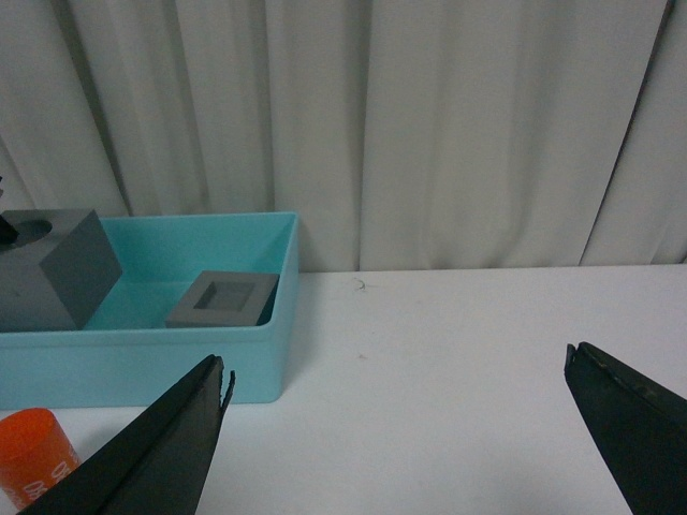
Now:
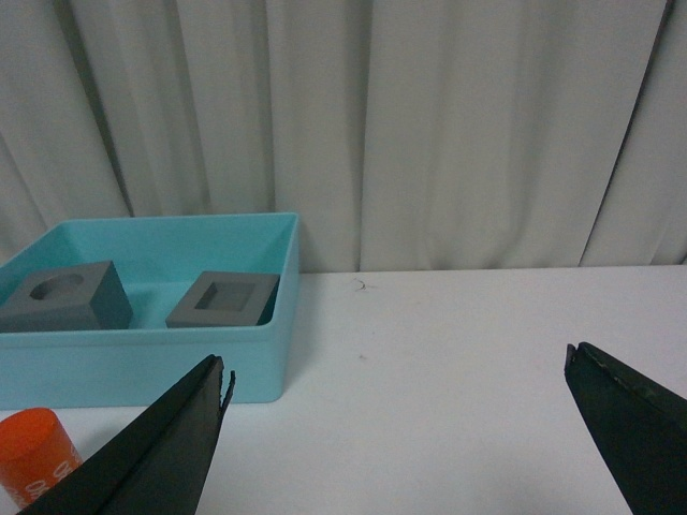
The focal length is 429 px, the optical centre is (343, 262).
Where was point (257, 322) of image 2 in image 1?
[256, 322]
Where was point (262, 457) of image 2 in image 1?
[261, 457]
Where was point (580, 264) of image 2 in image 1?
[580, 263]
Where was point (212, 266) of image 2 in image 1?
[211, 266]
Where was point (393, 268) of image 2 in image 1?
[393, 268]
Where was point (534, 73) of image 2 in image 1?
[534, 72]
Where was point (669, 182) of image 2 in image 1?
[670, 181]
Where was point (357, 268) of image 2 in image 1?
[357, 268]
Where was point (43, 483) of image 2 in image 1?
[41, 484]
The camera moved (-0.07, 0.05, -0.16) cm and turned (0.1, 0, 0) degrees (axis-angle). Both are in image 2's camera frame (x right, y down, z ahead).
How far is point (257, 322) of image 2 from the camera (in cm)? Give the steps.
In image 1: (256, 322)
Lens distortion: small
With the camera's turn undone = (256, 322) rotated by (-0.1, 0, 0) degrees = (256, 323)
Shift in x = 256 - 257 = -1 px, too small to triangulate
Estimated depth: about 40.0 cm
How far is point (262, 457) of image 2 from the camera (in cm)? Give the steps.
In image 1: (261, 457)
Lens distortion: small
With the camera's turn undone = (261, 457) rotated by (-0.1, 0, 0) degrees = (261, 458)
Shift in x = 261 - 262 = -1 px, too small to triangulate
Estimated depth: about 37.0 cm
